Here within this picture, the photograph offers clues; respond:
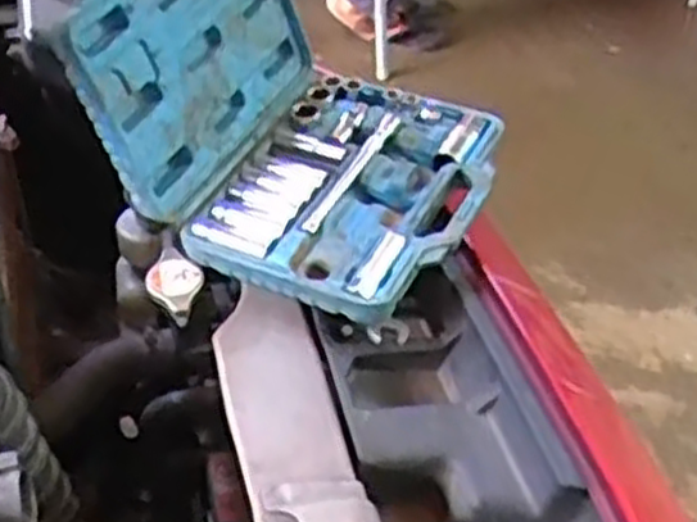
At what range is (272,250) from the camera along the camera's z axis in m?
0.732

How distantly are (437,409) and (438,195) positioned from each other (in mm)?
170

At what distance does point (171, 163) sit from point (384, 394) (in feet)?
0.761

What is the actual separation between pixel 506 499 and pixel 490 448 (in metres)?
0.036

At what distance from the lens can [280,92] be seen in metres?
0.859

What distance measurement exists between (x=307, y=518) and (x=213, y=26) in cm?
38.7

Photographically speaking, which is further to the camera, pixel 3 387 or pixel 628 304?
pixel 628 304

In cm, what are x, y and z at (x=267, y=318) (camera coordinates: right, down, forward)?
(-5.8, 4.2, 73.0)

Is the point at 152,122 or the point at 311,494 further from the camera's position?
the point at 152,122

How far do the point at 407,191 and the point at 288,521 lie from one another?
28.3cm

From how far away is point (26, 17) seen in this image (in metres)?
0.921

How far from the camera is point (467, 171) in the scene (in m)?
0.798

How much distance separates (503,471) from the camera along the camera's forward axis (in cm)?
67.1

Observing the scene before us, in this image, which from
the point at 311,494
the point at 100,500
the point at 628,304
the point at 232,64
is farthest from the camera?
the point at 628,304

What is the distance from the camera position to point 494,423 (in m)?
0.689

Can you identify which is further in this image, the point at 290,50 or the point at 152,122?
the point at 290,50

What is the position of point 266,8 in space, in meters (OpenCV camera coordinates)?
(-0.067, -0.205, 0.821)

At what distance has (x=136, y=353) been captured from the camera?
0.766 m

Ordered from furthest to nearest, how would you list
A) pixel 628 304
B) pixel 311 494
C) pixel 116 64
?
pixel 628 304, pixel 116 64, pixel 311 494

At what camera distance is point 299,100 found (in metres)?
0.852

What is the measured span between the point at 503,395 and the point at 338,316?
127 mm

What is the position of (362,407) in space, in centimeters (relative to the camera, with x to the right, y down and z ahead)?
(0.9, 10.0, 69.7)

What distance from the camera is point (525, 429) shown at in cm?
67.8
